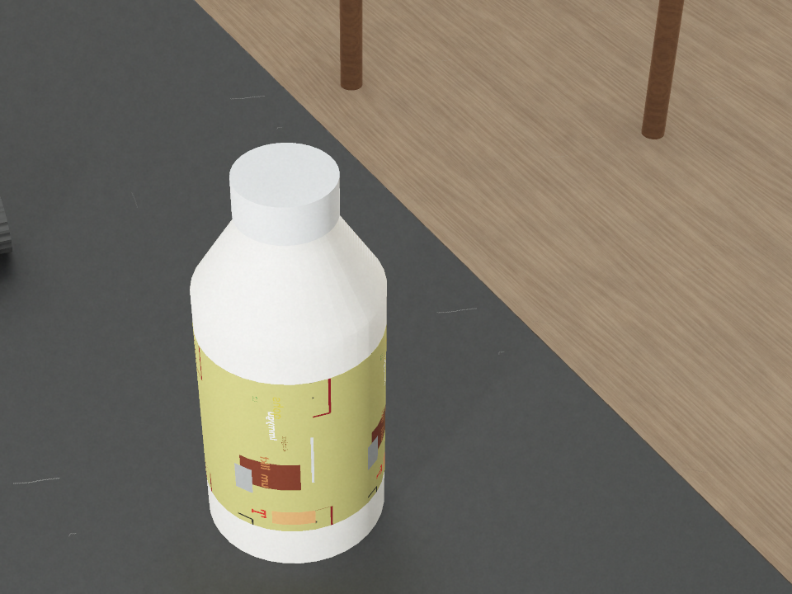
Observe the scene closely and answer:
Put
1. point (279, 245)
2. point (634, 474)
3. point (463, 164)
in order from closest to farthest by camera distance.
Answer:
1. point (279, 245)
2. point (634, 474)
3. point (463, 164)

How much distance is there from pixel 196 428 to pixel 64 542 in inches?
2.47

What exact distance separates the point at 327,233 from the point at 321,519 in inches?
3.82

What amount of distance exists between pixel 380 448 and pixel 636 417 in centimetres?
109.9

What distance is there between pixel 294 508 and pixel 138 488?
0.218 feet

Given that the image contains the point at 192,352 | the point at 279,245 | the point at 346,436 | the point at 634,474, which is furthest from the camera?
the point at 192,352

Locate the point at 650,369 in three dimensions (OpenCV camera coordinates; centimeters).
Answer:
(25.7, 7.3, 161.6)

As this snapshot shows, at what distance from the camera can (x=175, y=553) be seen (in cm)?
50.0

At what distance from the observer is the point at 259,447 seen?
1.529ft

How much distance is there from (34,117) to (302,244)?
285 millimetres

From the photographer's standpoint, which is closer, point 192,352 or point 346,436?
point 346,436

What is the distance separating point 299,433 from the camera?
1.512ft

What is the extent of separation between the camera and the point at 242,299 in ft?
1.44

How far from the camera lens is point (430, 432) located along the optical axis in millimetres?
542

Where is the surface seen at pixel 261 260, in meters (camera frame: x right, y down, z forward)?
(-0.037, -0.010, 0.437)

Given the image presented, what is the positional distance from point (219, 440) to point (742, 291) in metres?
1.31

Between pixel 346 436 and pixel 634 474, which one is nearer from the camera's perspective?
pixel 346 436

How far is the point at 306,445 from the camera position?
465 mm

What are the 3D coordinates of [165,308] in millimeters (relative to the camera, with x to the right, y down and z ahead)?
(-85, 4, 589)

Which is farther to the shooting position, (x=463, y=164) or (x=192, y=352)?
(x=463, y=164)

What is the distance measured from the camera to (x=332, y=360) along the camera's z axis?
44.7cm

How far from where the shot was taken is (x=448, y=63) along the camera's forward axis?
2.05m

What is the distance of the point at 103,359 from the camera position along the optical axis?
22.35 inches
